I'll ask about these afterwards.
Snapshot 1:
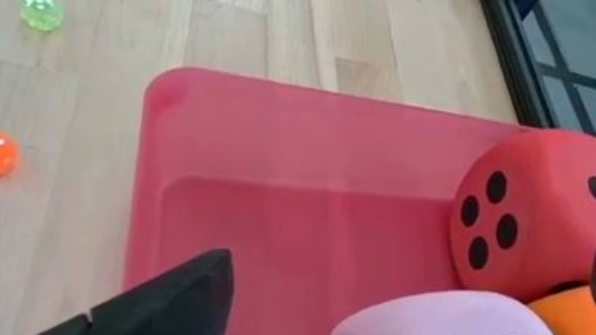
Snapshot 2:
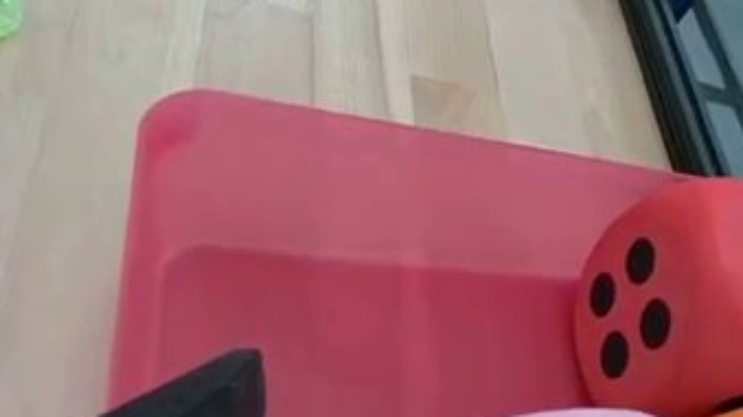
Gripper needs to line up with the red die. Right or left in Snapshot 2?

Right

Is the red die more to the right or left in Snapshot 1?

Right

